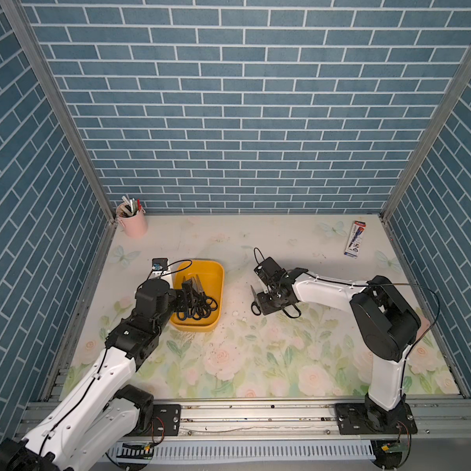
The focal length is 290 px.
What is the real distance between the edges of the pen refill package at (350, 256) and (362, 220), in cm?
19.1
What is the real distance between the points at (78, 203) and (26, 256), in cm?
31.6
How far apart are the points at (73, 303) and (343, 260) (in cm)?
98.6
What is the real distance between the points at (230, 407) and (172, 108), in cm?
90.3
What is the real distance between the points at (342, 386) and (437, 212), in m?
0.641
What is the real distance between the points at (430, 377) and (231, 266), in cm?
69.0
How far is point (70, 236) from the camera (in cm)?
98.1
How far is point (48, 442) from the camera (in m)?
0.410
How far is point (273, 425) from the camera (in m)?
0.749
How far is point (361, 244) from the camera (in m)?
1.130
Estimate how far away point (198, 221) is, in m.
1.227
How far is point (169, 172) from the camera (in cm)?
110.2
